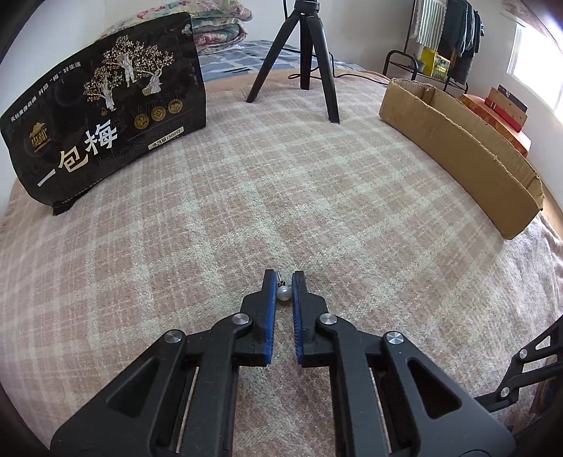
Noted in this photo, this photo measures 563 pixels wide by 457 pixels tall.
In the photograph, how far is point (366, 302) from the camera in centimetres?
11.7

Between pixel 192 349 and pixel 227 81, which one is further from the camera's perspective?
pixel 227 81

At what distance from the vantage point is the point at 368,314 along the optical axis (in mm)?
113

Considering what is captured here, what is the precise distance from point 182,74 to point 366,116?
25.0 cm

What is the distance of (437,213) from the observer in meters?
0.16

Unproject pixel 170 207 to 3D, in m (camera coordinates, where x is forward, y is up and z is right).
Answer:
(0.155, 0.011, -0.088)

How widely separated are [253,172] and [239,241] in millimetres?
68

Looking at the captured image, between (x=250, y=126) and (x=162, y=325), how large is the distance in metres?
0.22

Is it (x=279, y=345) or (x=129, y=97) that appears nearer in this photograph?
(x=279, y=345)

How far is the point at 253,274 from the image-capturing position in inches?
5.01

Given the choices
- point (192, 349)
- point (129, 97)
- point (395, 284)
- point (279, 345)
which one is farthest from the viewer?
point (129, 97)

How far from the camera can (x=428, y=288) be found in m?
0.12

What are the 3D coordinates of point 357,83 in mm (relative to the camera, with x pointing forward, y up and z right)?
(380, 300, 163)

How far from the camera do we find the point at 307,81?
12.52 inches

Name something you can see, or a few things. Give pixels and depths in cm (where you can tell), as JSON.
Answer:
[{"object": "pink-and-cream plaid blanket", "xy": [282, 197], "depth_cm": 16.5}, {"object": "long brown cardboard box", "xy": [457, 148], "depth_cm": 17.4}, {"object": "black printed snack bag", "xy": [106, 116]}, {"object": "thin metal post", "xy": [278, 276]}]

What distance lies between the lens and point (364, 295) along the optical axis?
12.0 centimetres

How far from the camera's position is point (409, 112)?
214mm

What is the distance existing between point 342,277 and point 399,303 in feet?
0.14
